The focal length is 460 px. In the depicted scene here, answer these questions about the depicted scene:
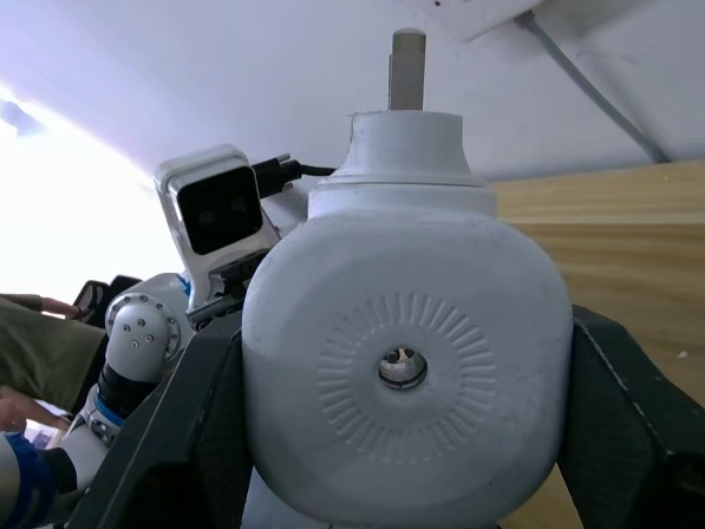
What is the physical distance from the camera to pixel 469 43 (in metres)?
0.362

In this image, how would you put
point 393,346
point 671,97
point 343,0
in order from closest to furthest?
point 393,346
point 671,97
point 343,0

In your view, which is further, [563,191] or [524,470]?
[563,191]

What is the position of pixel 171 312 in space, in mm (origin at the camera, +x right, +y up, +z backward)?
(-125, -34, -319)

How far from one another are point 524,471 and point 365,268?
44 mm

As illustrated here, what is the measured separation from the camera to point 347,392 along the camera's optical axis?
76 millimetres

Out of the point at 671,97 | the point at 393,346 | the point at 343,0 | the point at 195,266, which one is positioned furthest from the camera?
the point at 343,0

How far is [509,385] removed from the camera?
76 mm

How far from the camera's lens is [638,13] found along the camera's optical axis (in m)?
0.267

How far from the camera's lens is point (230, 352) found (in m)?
0.077

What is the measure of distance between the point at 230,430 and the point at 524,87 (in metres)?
0.389

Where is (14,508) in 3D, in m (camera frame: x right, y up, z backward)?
(-0.215, -0.155, -0.289)

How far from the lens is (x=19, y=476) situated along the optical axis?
29.7 centimetres

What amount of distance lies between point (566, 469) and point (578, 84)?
34.4cm

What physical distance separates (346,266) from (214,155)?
0.173 m

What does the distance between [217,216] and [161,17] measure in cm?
50.8

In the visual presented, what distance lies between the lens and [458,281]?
7.5 cm

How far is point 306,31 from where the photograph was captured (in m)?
0.473

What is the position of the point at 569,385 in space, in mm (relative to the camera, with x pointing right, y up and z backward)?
(38, -21, -80)

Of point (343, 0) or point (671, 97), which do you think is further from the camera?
point (343, 0)

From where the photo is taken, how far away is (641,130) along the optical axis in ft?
1.172

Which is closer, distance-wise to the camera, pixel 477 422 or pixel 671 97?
pixel 477 422

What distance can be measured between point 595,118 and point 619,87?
0.044m
